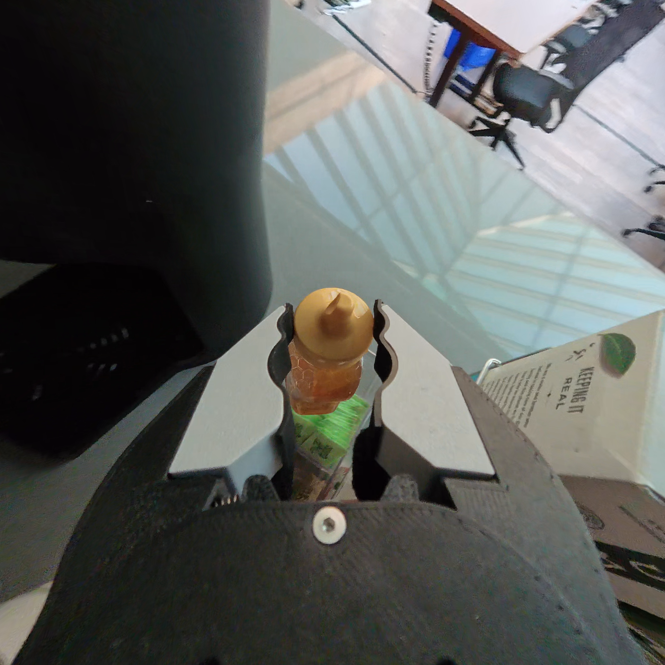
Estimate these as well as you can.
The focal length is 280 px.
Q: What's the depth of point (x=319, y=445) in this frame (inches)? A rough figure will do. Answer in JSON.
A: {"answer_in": 11}
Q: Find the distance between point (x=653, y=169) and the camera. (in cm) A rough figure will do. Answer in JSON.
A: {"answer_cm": 290}
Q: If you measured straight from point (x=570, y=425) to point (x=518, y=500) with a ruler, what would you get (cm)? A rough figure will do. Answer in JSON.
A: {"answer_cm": 6}
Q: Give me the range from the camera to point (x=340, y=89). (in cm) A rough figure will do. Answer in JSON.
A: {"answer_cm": 57}
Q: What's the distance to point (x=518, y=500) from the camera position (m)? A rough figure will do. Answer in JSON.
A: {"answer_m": 0.06}
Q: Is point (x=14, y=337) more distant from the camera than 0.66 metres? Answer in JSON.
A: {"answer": false}
